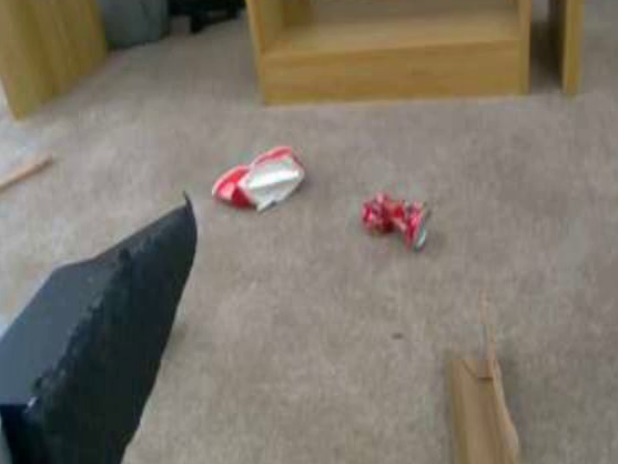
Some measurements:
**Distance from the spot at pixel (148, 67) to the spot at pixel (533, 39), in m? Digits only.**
1.049

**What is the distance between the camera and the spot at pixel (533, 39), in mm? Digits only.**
1236

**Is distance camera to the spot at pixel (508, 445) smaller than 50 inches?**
Yes

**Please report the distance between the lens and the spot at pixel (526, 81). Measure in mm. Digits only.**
1038

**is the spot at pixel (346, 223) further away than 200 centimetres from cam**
No

